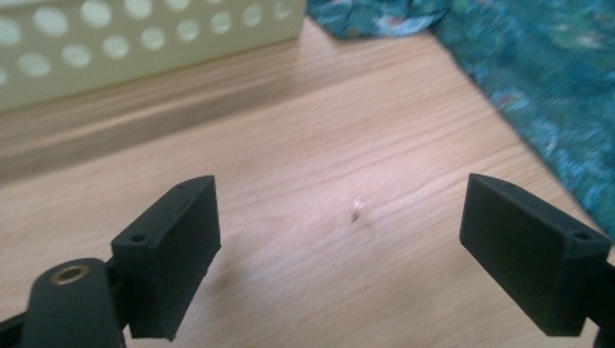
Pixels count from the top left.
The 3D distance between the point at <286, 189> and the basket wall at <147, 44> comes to 8.9 centimetres.
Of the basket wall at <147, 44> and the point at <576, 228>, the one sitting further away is the basket wall at <147, 44>.
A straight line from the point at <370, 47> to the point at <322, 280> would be 13.0 centimetres long.
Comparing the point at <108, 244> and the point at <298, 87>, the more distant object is the point at <298, 87>.
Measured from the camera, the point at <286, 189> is 13.3 centimetres away.
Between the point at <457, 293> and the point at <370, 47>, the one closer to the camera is the point at <457, 293>.
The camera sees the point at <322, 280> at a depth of 11.7 centimetres.
